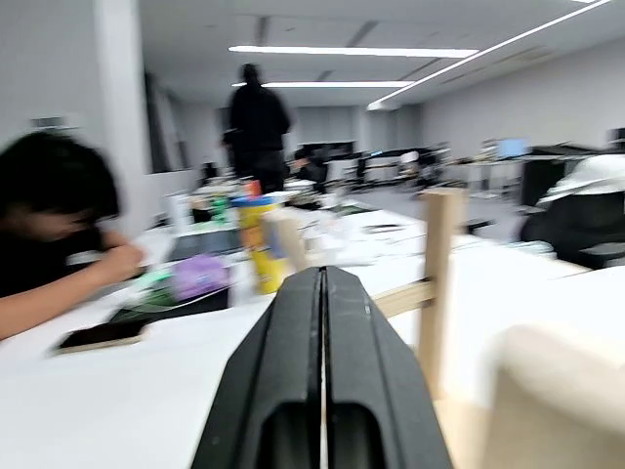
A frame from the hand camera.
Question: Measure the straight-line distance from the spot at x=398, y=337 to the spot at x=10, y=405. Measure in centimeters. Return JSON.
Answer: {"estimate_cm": 55.4}

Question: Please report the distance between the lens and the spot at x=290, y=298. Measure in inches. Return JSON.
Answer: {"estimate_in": 3.0}

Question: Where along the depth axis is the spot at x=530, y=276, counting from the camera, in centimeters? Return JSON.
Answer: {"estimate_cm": 65.6}

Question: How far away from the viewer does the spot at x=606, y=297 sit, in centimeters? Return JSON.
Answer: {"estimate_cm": 54.0}

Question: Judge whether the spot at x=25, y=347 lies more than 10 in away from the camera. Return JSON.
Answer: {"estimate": true}

